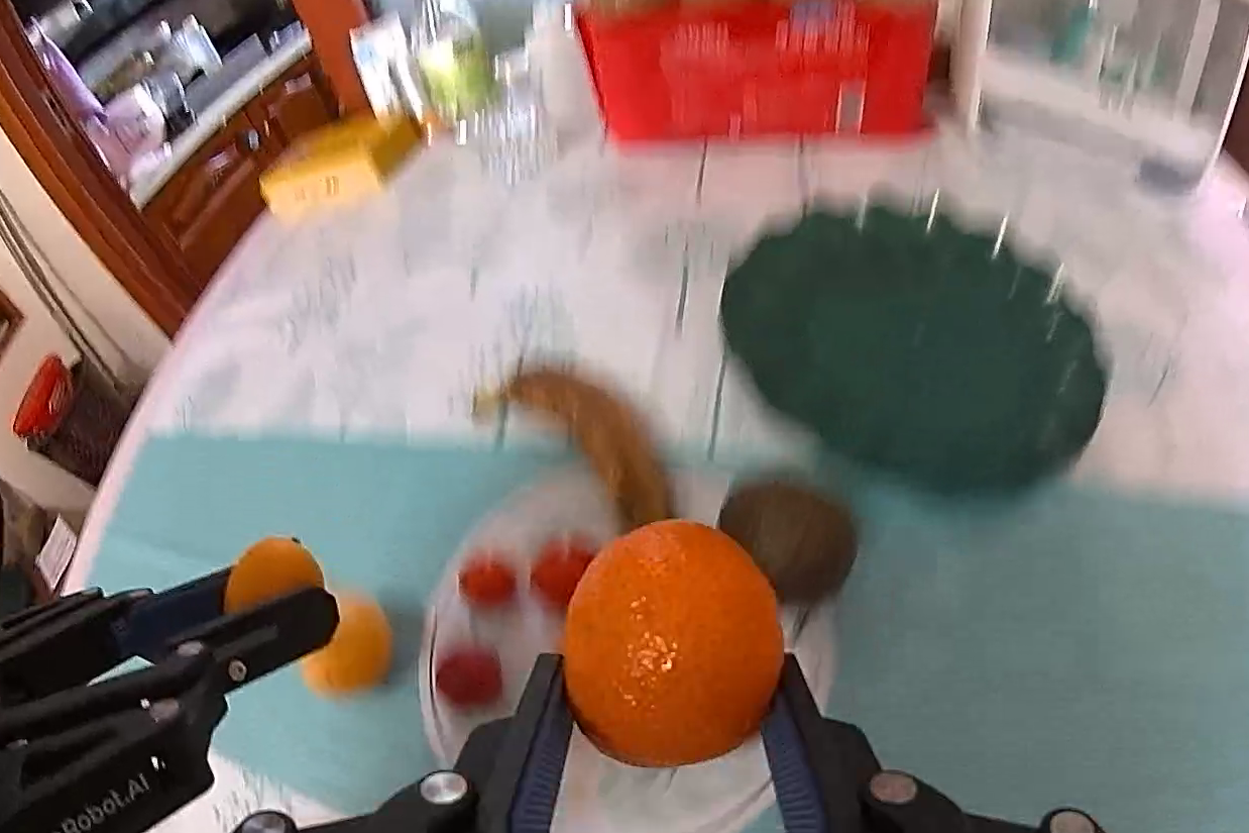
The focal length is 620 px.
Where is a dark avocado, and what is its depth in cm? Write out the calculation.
Pixel: (790, 544)
Endpoints: (753, 479), (841, 588)
Span in pixels = √((841 - 753)² + (588 - 479)²) = 140 px
Physical span ≈ 5.9 cm
Distance = focal length × physical span / span in pixels = 620 × 5.9 / 140 = 26.1 cm
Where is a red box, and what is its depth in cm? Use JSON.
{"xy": [755, 58], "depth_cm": 38.9}
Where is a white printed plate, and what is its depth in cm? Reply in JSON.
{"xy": [664, 825], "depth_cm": 24.9}
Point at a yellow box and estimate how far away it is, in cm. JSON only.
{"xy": [331, 174], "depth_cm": 53.2}
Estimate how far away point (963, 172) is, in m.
0.43
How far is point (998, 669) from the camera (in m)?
0.26
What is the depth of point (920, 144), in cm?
45.6
